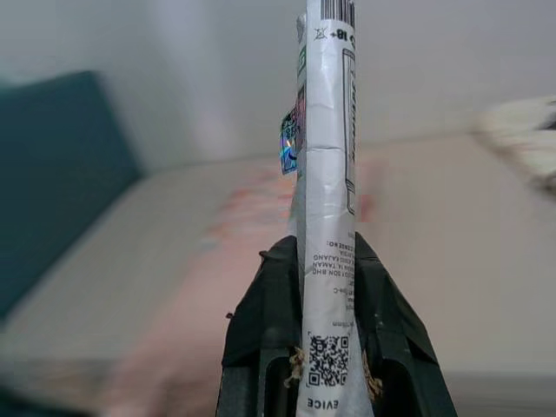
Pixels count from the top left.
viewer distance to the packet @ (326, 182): 82 millimeters
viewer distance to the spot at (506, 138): 923 millimeters
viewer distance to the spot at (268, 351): 62 millimeters
